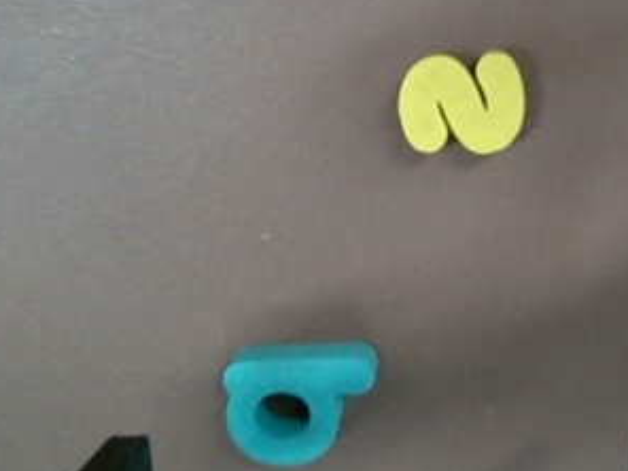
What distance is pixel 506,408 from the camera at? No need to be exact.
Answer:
0.18 meters, roughly.
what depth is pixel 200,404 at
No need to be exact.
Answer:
The camera is 0.19 meters from pixel 200,404.
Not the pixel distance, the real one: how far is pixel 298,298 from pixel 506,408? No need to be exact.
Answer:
Looks like 0.05 meters.
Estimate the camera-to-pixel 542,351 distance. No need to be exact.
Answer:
0.18 meters, roughly.
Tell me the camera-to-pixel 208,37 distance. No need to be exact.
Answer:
0.17 meters from the camera.
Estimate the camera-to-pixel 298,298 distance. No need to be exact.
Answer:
0.18 meters.
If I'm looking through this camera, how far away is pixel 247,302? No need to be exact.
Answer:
Somewhere near 0.18 meters.
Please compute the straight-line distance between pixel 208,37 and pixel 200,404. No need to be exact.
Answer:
I'd say 0.08 meters.
